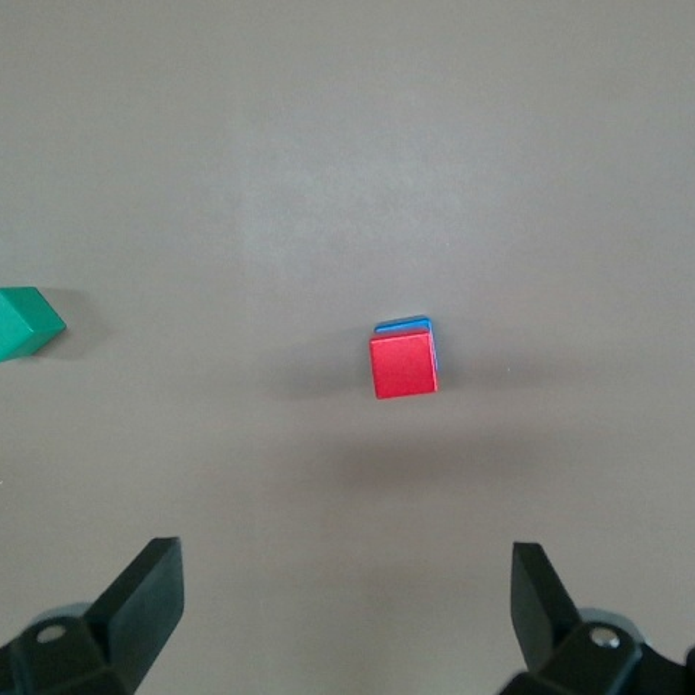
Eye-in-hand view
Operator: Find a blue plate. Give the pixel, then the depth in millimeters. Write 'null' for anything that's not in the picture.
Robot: null
